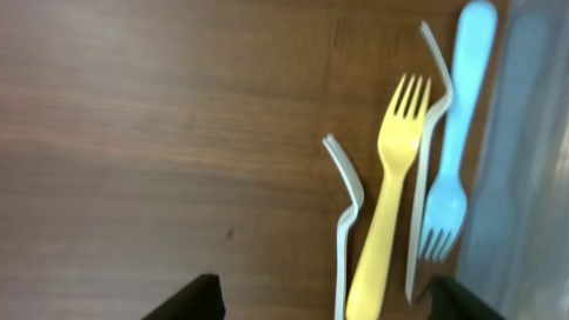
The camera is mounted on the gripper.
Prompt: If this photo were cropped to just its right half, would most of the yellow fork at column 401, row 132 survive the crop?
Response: yes

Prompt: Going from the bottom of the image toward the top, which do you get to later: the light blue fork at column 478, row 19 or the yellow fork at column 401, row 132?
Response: the light blue fork

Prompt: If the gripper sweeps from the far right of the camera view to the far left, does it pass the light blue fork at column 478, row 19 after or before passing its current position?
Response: before

